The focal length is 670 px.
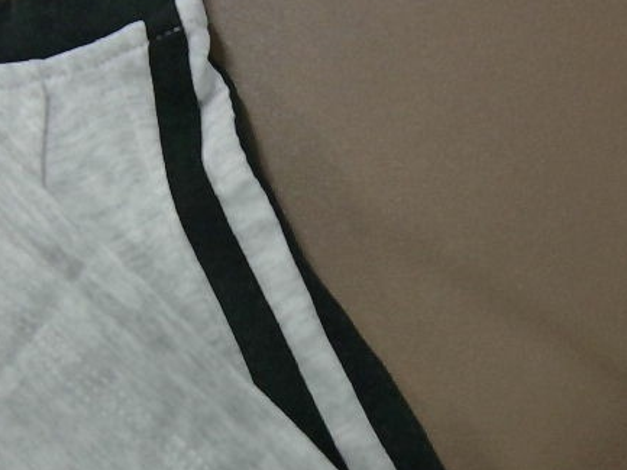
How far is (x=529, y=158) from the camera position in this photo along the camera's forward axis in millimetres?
169

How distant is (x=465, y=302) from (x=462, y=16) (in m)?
0.07

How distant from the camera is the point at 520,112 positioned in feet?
0.56

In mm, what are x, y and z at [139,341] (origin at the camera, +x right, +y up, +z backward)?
(-44, -27, -169)

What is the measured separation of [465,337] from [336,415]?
0.120 ft

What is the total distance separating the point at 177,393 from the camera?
165mm

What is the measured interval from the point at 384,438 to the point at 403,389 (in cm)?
1.3

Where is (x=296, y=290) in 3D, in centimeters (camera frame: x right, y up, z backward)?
(-0.4, -1.4, -16.9)

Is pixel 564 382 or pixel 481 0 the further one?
pixel 481 0

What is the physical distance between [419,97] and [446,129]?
0.01 metres

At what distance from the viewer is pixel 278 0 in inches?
7.34

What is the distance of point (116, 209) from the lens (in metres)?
0.18

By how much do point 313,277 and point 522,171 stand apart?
58 mm

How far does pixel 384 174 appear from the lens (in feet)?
0.57

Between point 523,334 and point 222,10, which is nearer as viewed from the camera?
point 523,334

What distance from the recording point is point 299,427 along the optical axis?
0.528ft

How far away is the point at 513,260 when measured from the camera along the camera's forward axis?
16.5 cm

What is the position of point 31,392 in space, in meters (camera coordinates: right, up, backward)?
(-0.073, -0.040, -0.170)

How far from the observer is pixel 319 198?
0.570 ft

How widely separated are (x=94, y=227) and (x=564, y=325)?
0.12 meters
